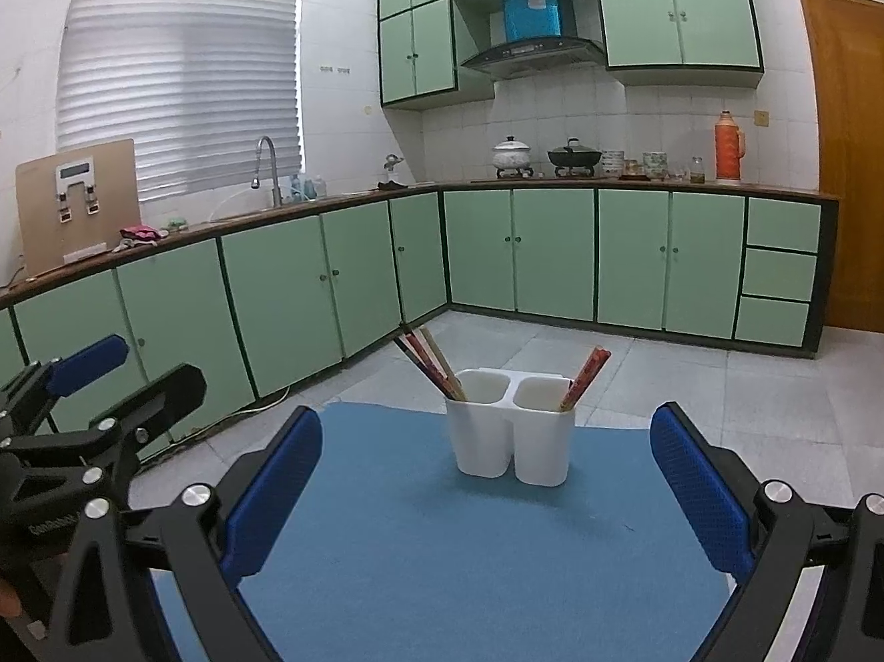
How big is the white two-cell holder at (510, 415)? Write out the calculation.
Real size ≈ 13.9 cm
Edges: (448, 420), (571, 432)
Size in pixels = √((571 - 448)² + (432 - 420)²) = 124 px
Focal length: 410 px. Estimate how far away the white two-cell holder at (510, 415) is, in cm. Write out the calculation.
Distance = focal length × real size / size in pixels = 410 × 13.9 / 124 = 46.0 cm
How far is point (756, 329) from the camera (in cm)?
163.9
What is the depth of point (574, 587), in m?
0.309
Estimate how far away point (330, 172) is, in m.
2.278
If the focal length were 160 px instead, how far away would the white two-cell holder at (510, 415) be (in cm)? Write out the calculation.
Distance = focal length × real size / size in pixels = 160 × 13.9 / 124 = 17.9 cm
